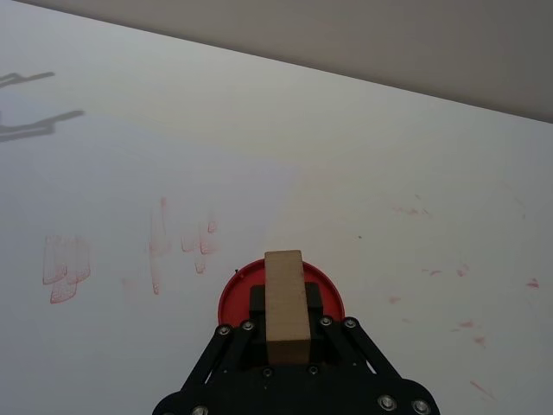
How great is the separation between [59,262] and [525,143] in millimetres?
380

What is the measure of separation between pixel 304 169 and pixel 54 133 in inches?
8.15

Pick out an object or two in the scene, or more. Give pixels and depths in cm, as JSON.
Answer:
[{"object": "stamp", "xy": [287, 297], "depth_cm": 14.8}, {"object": "table", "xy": [450, 277], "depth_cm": 20.6}]

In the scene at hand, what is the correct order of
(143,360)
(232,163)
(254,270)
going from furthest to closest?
1. (232,163)
2. (254,270)
3. (143,360)

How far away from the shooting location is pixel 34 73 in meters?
0.343

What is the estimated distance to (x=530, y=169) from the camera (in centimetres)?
28.2

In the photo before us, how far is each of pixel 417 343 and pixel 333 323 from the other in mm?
63

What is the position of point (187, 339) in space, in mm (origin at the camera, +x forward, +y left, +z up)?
(170, 46, -66)

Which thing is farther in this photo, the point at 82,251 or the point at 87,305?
the point at 82,251

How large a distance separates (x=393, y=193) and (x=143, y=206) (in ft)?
0.588

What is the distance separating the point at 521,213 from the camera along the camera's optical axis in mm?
247

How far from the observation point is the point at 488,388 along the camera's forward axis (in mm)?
163

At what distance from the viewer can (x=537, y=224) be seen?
9.47 inches

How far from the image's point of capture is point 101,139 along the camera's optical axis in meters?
0.276

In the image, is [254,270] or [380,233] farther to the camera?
[380,233]

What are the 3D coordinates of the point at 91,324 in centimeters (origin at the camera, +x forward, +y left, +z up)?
(17.2, 9.6, -6.0)

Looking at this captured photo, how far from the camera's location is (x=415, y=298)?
0.194 metres

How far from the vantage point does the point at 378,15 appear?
1.094 feet
